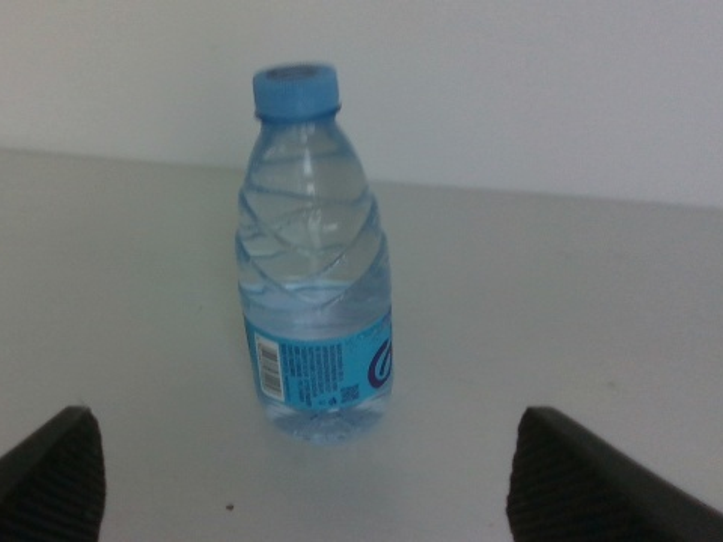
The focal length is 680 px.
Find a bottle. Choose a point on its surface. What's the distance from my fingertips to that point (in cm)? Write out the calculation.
Where the fingertips would meet: at (306, 458), depth ≈ 11.9 cm
Bottle: at (315, 271), depth ≈ 26.5 cm
Forward = object depth - fingertip depth = 26.5 - 11.9 = 14.6 cm
Right of the fingertips ≈ 1.3 cm
Down from the fingertips ≈ -3.3 cm
Total distance = sqrt(forward^2 + right^2 + down^2) = sqrt(14.6^2 + 1.3^2 + (-3.3)^2) = 15.0 cm
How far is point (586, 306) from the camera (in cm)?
39.0
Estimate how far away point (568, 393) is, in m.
0.33
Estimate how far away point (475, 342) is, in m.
0.37
